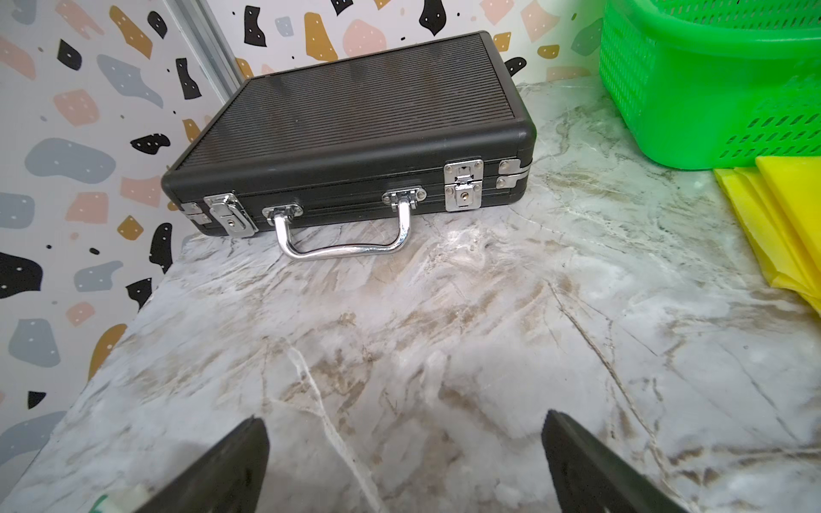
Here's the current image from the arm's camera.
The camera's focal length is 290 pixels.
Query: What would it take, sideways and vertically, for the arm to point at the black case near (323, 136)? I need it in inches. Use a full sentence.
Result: The alignment correction needed for the black case near (323, 136) in the end effector's frame is 2.6 inches to the left and 2.7 inches up.
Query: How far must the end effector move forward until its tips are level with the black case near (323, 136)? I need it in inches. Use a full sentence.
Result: Ignoring sideways offset, the black case near (323, 136) is ahead of the fingertips along the gripper's axis by 7.5 inches.
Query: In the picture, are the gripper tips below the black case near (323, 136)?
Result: Yes.
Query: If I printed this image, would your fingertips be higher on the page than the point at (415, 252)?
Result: No.
